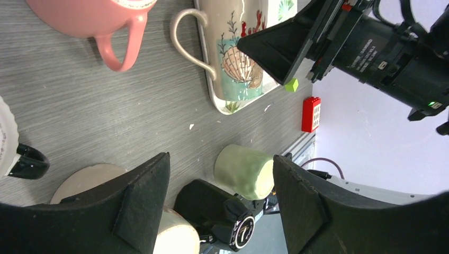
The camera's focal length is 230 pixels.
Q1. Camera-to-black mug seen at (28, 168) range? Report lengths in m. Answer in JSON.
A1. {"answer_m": 0.159}

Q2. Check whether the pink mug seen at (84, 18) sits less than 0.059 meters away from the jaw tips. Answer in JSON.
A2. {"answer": false}

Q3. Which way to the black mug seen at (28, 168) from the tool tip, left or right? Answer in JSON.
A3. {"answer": "left"}

